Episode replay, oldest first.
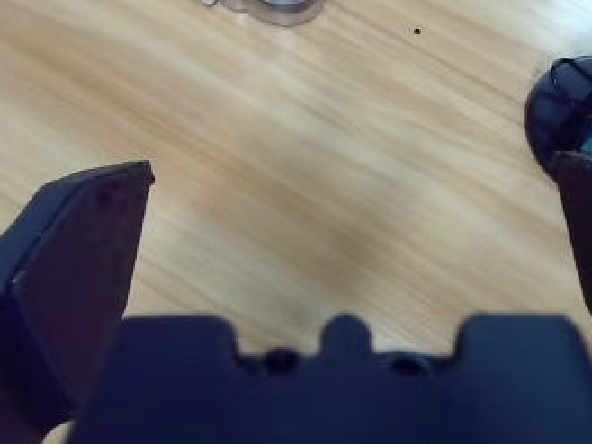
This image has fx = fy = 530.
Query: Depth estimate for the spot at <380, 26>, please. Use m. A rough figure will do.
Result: 0.38
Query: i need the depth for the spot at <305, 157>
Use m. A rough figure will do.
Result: 0.35
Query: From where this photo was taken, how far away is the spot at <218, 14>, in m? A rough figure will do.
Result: 0.38
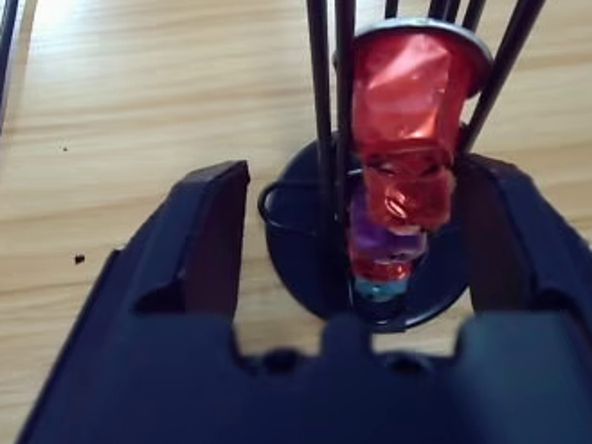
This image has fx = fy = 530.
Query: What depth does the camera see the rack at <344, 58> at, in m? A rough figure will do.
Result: 0.11
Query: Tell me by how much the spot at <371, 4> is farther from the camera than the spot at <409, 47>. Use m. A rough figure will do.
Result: 0.22
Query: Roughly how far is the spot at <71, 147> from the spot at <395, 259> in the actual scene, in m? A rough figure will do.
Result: 0.21
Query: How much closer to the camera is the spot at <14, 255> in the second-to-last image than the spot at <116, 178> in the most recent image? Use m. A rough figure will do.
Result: 0.21
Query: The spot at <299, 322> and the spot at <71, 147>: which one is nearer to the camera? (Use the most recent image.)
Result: spot at <299, 322>
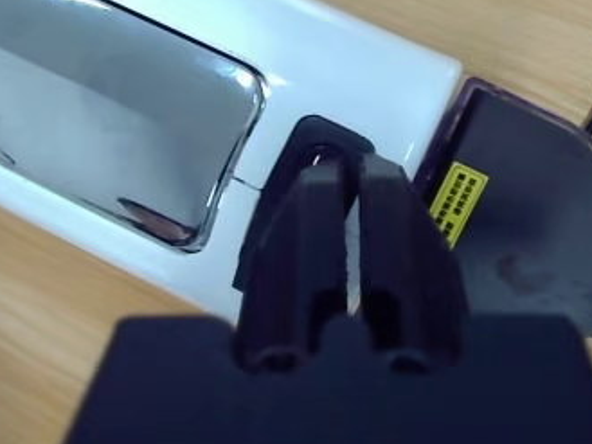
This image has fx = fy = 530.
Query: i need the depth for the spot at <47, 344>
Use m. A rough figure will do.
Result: 0.41
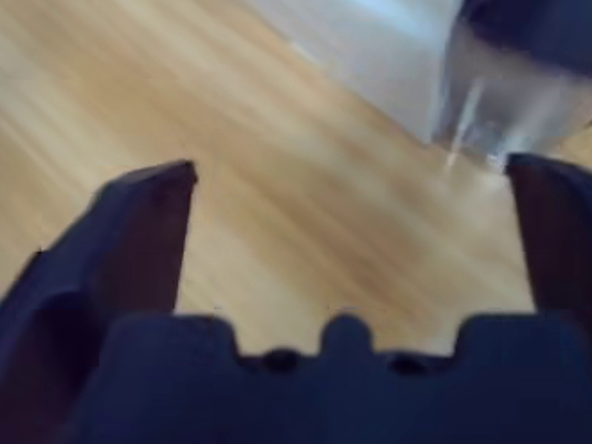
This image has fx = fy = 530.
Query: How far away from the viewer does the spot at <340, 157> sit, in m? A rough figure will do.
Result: 0.36
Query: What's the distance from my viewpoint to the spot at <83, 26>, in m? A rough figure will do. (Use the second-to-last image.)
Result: 0.14
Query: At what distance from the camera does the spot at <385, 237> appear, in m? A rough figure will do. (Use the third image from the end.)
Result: 0.16
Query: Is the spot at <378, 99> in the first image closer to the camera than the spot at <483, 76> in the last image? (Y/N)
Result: N
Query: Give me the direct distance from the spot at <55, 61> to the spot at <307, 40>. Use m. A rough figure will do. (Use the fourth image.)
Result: 0.20
